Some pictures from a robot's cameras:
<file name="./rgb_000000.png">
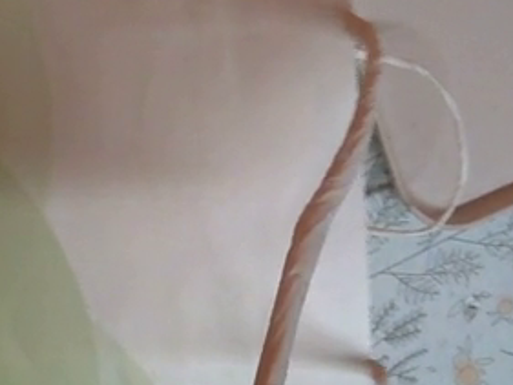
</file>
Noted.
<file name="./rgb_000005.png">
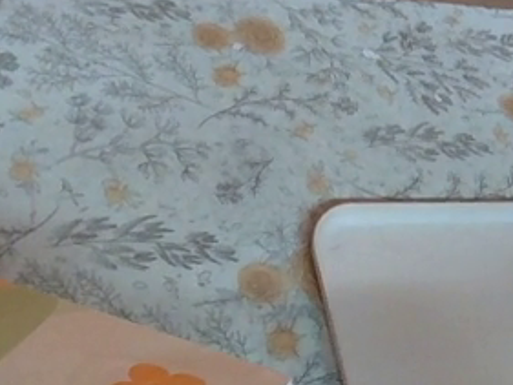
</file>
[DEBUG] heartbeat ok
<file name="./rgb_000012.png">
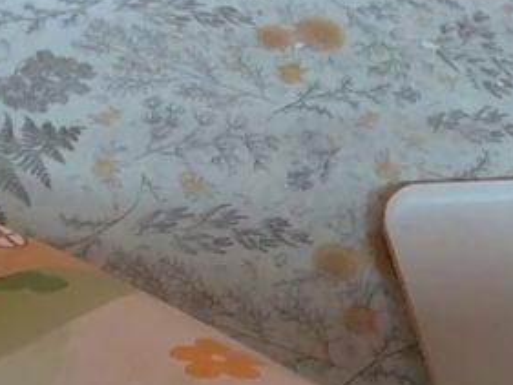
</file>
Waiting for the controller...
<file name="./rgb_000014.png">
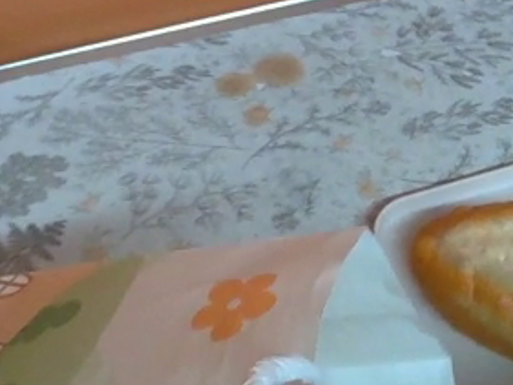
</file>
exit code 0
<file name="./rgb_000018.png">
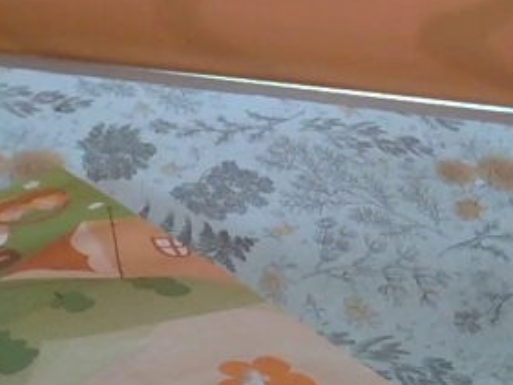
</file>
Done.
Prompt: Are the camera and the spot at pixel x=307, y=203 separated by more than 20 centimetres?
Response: yes

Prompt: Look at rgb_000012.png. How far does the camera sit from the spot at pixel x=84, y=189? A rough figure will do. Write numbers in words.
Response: forty-four centimetres

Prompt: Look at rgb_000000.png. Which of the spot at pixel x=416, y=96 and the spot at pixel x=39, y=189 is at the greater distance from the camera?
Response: the spot at pixel x=416, y=96

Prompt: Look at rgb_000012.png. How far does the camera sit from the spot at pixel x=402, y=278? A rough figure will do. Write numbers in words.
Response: forty-four centimetres

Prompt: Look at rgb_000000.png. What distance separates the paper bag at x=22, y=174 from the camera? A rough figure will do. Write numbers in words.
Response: fourteen centimetres

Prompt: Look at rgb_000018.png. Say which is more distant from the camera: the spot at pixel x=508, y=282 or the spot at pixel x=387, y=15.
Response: the spot at pixel x=387, y=15

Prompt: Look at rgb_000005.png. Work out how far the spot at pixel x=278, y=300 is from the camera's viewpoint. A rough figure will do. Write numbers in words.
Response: forty-three centimetres

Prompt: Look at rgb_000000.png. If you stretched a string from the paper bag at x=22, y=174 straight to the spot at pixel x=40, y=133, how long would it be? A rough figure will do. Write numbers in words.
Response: one centimetre

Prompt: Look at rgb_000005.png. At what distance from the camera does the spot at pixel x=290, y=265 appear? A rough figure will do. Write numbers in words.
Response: forty-four centimetres

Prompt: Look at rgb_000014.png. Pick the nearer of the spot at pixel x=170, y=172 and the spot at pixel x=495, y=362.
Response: the spot at pixel x=495, y=362

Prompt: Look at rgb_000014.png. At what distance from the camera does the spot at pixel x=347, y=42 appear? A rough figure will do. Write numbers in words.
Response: sixty centimetres

